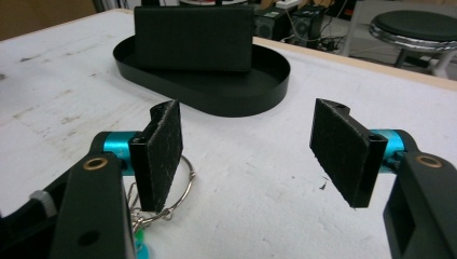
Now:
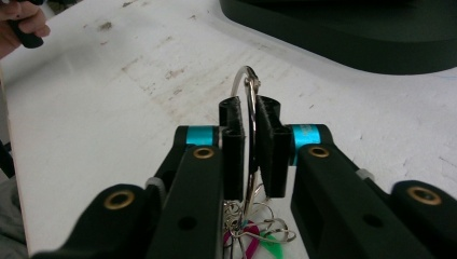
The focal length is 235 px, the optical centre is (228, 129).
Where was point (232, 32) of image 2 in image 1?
[125, 89]
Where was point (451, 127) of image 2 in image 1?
[254, 146]
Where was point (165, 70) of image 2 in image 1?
[61, 117]
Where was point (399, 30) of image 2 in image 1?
[237, 91]
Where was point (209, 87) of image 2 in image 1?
[101, 129]
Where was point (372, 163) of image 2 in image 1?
[209, 170]
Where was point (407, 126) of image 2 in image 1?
[233, 147]
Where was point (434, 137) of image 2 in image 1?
[246, 152]
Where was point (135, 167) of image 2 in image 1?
[19, 197]
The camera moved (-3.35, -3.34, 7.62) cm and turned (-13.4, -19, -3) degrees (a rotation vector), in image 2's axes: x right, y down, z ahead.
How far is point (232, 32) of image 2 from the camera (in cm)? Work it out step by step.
Same point in image 1: (125, 89)
Lens distortion: small
Without the rotation = (125, 89) rotated by (13.4, 19, 3) degrees = (209, 31)
Disparity in x = 209 − 232 = -23 px
Pixels from centre = 209 − 228 = -19 px
Depth = (focal length × move right − pixels from centre × move ahead) / disparity = (235 × (-3.35) − (-19) × 7.62) / (-23) = (-787.25 − (-144.78)) / (-23) = -642.47 / (-23) = 27.9 cm
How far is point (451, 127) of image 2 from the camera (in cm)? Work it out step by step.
Same point in image 1: (254, 146)
Lens distortion: small
Without the rotation = (254, 146) rotated by (13.4, 19, 3) degrees = (341, 93)
Disparity in x = 341 − 451 = -110 px
Pixels from centre = 341 − 228 = 113 px
Depth = (focal length × move right − pixels from centre × move ahead) / disparity = (235 × (-3.35) − 113 × 7.62) / (-110) = (-787.25 − 861.06) / (-110) = -1648.31 / (-110) = 15.0 cm
